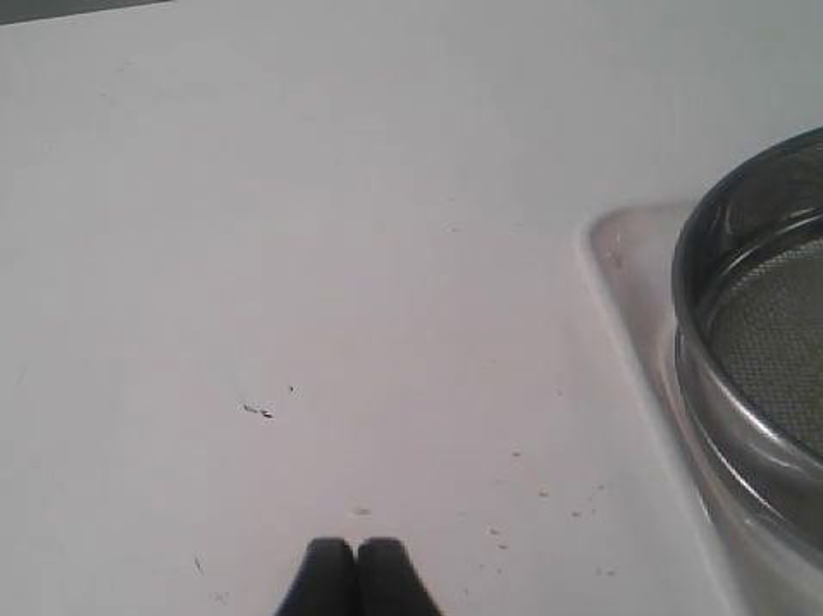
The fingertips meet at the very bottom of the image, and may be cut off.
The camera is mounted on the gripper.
Fingertips to the sieve near column 785, row 250: how far?
(A) 429 millimeters
(B) 287 millimeters
B

